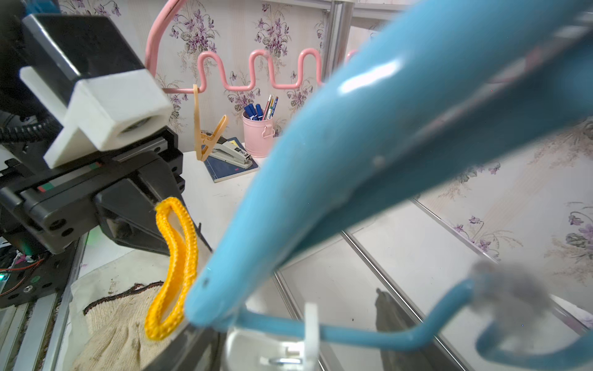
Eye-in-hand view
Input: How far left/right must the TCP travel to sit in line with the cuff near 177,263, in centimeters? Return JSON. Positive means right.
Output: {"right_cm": -6.4}
